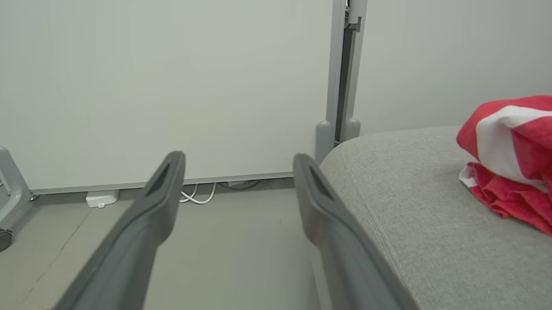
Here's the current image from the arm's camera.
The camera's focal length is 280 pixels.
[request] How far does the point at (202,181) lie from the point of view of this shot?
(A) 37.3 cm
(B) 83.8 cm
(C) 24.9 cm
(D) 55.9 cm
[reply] (B)
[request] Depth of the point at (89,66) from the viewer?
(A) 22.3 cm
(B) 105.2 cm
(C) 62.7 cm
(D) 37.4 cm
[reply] (C)
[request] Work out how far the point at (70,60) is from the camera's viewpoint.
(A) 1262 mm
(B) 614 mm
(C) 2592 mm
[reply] (B)
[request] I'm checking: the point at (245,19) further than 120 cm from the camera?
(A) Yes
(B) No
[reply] (B)
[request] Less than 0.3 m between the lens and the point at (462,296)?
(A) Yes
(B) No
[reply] (A)
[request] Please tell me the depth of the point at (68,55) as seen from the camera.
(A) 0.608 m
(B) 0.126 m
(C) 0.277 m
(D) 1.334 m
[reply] (A)
